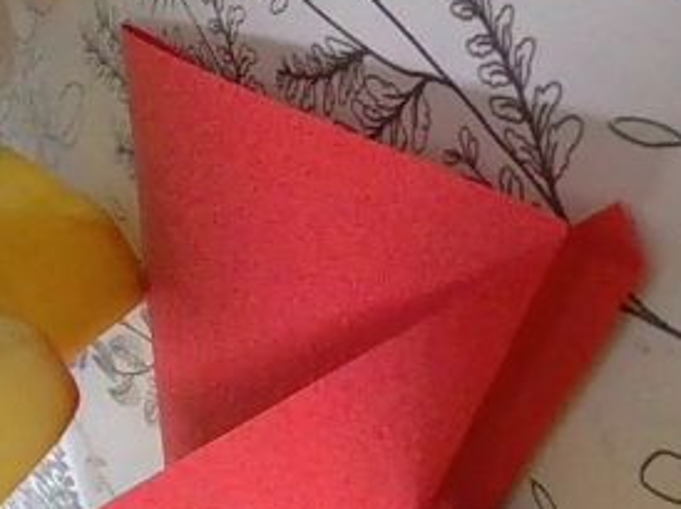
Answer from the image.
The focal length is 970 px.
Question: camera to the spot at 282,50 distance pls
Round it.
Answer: 10 cm

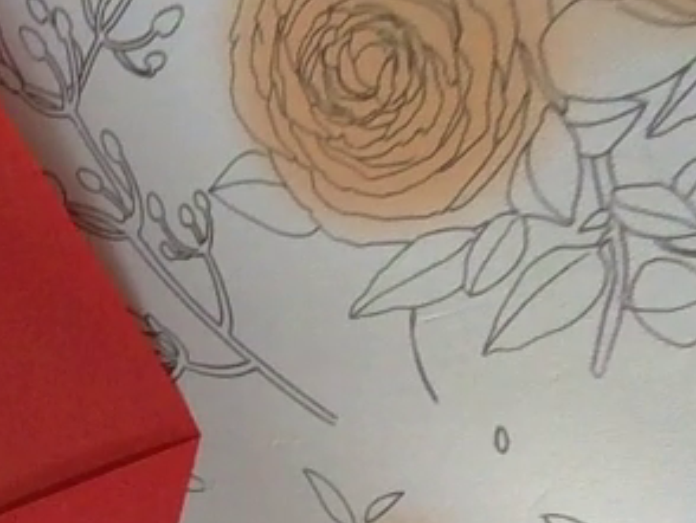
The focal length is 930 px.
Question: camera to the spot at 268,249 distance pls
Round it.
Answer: 12 cm

